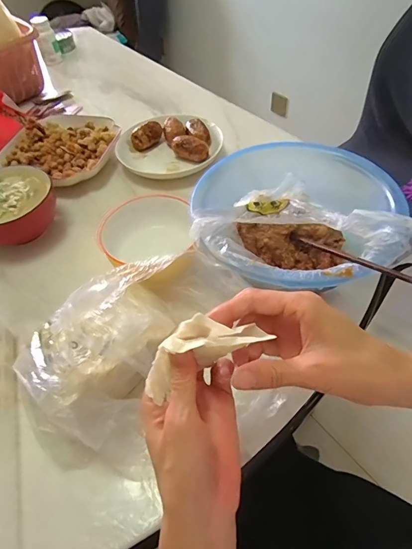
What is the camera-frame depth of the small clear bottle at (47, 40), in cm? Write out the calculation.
Edges: (38, 15), (54, 64)
True size across the view ≈ 12.6 cm
Size in pixels = √((54 − 38)² + (64 − 15)²) = 52 px
Focal length ≈ 380 px
Distance = focal length × true size / size in pixels = 380 × 12.6 / 52 = 92.1 cm
